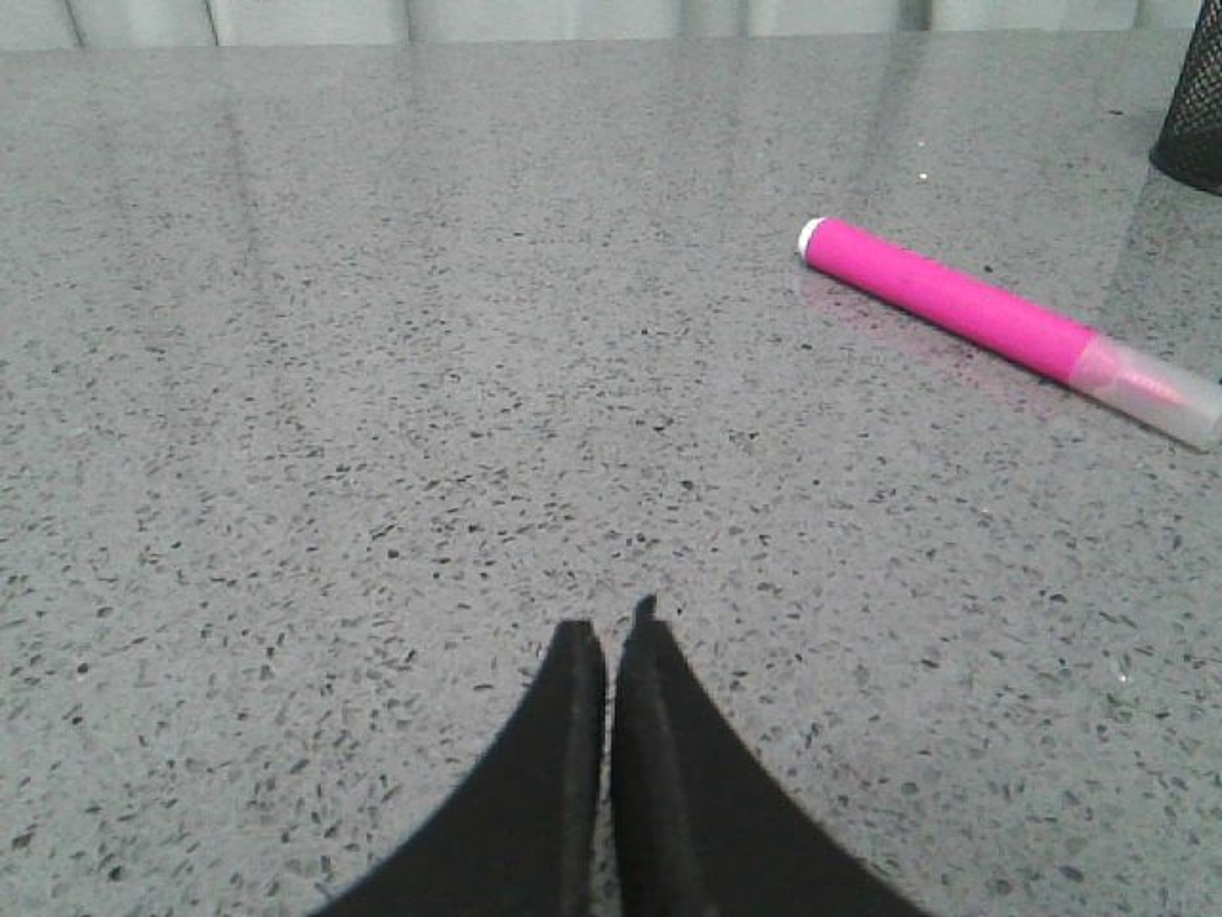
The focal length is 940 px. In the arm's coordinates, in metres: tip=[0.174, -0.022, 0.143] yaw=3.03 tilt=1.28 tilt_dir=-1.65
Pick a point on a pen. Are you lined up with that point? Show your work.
Pen: pixel (1062, 348)
Where the gripper would land, going straight down: (622, 865)
Gap right in the picture ≈ 0.115 m
Gap up in the picture ≈ 0.136 m
Picture right, in the arm's axes = (cos(yaw), sin(yaw)) = (cos(3.03), sin(3.03)) = (-0.994, 0.111)
Picture up, in the arm's axes = (-sin(yaw), cos(yaw)) = (-0.111, -0.994)
Move = gap right × picture right + gap up × picture up = 0.115 × (-0.994, 0.111) + 0.136 × (-0.111, -0.994) = (-0.129, -0.122) m
Target = tip + move = (0.174, -0.022) + (-0.129, -0.122) = (0.045, -0.144) m
Length of the move = √((-0.129)² + (-0.122)²) = 0.178 m
Lined up (within 0.02 m)? 0.178 ≥ 0.02, so no
